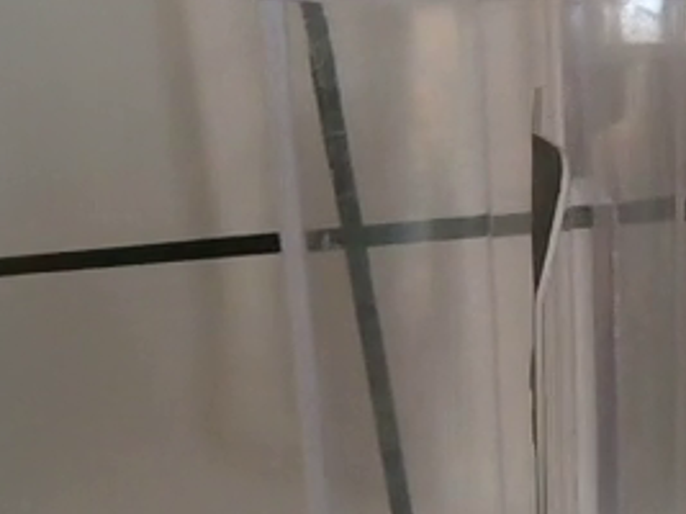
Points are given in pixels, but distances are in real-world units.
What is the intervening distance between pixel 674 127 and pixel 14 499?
161 mm

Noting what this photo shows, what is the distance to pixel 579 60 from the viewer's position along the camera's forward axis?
161mm

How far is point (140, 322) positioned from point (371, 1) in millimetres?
79

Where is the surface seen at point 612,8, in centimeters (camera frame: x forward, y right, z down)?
(15.7, 4.3, -4.0)

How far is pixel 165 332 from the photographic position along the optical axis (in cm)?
20.8

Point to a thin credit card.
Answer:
(540, 361)

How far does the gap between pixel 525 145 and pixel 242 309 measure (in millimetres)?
64

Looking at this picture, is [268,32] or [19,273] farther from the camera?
[19,273]

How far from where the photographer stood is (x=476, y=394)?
0.186m

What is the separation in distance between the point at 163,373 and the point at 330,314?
39 millimetres

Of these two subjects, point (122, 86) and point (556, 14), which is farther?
point (122, 86)

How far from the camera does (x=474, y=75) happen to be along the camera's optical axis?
0.171 m

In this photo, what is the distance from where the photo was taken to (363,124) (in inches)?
7.12

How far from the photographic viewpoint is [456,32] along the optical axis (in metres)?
0.170

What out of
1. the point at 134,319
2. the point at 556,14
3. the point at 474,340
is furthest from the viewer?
the point at 134,319

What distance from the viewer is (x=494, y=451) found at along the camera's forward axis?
187mm

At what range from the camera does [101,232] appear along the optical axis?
0.207 m

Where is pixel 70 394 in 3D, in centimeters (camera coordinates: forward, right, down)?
(22.0, -5.4, 2.8)
